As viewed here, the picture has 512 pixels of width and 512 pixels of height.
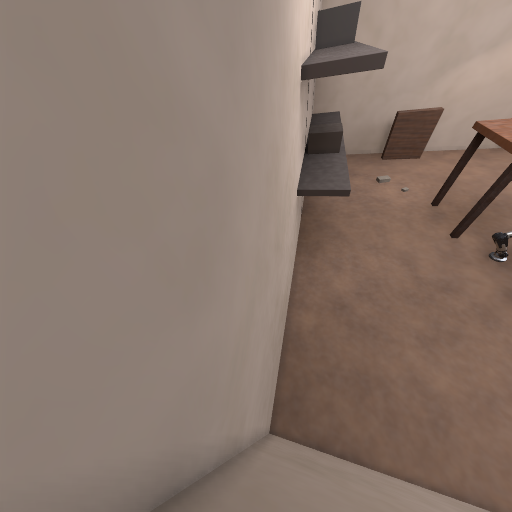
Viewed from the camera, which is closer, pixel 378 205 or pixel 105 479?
pixel 105 479

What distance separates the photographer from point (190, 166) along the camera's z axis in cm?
15.8

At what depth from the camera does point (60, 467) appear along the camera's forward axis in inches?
3.45

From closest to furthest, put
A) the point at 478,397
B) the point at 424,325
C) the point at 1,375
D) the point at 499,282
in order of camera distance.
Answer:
1. the point at 1,375
2. the point at 478,397
3. the point at 424,325
4. the point at 499,282

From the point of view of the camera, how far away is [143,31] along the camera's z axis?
10.6 cm

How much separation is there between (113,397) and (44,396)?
40mm

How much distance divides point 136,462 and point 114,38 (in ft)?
0.851

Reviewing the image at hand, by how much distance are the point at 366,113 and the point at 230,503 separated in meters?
3.865

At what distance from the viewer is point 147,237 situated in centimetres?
12.3

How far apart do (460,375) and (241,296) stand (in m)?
1.578

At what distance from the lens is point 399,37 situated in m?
2.176

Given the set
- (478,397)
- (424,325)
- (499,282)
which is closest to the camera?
(478,397)

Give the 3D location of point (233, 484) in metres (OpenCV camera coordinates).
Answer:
(-0.030, 0.309, 0.250)

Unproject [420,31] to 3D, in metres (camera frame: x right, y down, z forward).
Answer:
(1.878, -2.563, 2.111)

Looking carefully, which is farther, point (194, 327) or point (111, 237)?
point (194, 327)

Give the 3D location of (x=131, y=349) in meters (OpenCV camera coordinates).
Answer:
(-0.080, 0.060, 0.119)

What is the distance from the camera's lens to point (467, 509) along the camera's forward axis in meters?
0.650

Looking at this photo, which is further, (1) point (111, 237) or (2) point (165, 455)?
(2) point (165, 455)

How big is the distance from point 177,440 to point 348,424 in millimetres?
1265

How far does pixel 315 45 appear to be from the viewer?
60.50 inches

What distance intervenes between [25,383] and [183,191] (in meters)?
0.134

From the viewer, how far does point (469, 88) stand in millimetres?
2334

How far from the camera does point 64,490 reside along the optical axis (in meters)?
0.090
